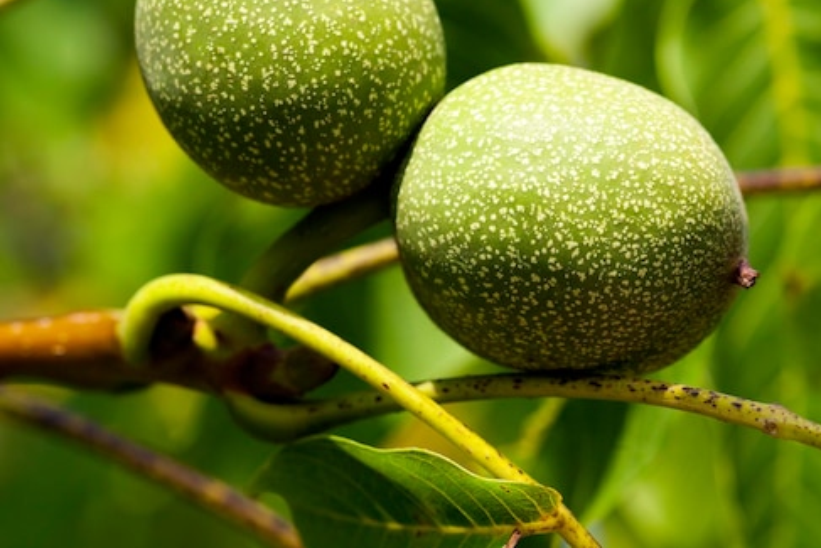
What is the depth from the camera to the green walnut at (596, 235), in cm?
36.2
